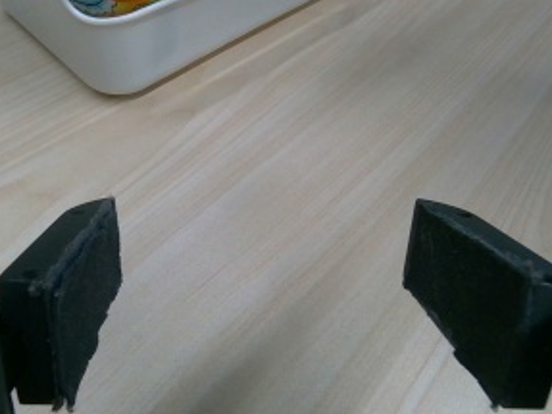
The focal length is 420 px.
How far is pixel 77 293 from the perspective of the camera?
0.230 ft

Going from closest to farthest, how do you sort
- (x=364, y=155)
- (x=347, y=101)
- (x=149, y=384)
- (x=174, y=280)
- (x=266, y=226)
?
(x=149, y=384) → (x=174, y=280) → (x=266, y=226) → (x=364, y=155) → (x=347, y=101)

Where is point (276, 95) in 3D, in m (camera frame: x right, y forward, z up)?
(-0.001, 0.229, 0.061)

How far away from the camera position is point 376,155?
0.22 m

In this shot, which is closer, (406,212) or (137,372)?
(137,372)

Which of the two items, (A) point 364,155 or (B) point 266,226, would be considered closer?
(B) point 266,226

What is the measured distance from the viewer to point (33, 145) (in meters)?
0.19

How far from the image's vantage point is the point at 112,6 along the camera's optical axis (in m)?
0.18

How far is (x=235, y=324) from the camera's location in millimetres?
157

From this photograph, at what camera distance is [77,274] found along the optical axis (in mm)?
70

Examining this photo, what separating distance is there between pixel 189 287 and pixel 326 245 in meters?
0.06

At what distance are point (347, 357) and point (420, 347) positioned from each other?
2.9 cm

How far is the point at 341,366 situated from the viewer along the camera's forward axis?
0.509 feet

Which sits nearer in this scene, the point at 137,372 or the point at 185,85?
the point at 137,372

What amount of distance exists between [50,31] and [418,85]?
0.666 feet

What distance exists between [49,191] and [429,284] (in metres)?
0.16

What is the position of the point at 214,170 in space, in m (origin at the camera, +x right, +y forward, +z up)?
(-0.029, 0.195, 0.017)

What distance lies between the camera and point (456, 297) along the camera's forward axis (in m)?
0.09

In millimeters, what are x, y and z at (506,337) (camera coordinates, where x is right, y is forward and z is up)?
(39, 76, -22)

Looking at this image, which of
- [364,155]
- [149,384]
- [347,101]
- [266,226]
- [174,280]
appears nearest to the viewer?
[149,384]

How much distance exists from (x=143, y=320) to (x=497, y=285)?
118mm

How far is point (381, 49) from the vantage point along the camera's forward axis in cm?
26.7
